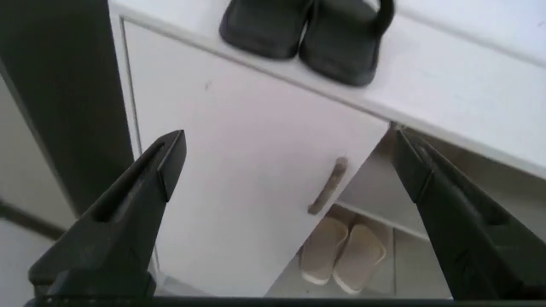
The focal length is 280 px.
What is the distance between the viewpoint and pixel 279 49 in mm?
269

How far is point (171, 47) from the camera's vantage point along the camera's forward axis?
297 mm

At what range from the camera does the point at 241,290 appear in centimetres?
60.8

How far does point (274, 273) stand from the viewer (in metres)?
0.53

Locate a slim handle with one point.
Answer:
(327,185)

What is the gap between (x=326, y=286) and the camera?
0.63m

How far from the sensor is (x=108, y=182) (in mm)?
735

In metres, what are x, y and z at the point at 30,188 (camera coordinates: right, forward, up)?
(-0.513, 0.586, -0.074)

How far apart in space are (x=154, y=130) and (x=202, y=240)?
24.4cm

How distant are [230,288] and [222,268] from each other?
0.274 feet

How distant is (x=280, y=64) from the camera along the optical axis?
11.07 inches

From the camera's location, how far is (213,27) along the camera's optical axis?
28.9cm

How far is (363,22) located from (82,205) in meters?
0.72

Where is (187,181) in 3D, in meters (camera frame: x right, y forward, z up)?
(-0.127, 0.419, -0.042)
